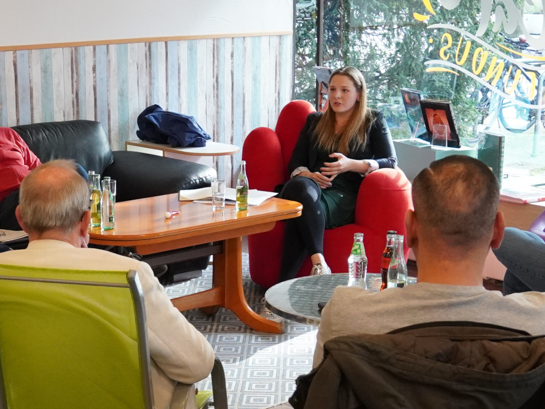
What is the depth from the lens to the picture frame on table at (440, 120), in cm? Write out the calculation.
Opposite edges: (436, 99), (444, 146)
Physical size across the line of sight ≈ 27.7 cm
Apparent size = √((444 - 436)² + (146 - 99)²) = 48 px
Focal length ≈ 1160 px
Distance from the camera = focal length × physical size / apparent size = 1160 × 27.7 / 48 = 669.4 cm
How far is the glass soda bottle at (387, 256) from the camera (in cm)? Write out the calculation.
Opposite edges: (391, 231), (381, 288)
Physical size across the line of sight ≈ 19.0 cm
Apparent size = √((391 - 381)² + (288 - 231)²) = 58 px
Distance from the camera = focal length × physical size / apparent size = 1160 × 19.0 / 58 = 380.0 cm
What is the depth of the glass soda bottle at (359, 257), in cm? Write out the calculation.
Opposite edges: (358, 232), (358, 286)
Physical size across the line of sight ≈ 18.7 cm
Apparent size = 286 - 232 = 54 px
Distance from the camera = focal length × physical size / apparent size = 1160 × 18.7 / 54 = 401.7 cm
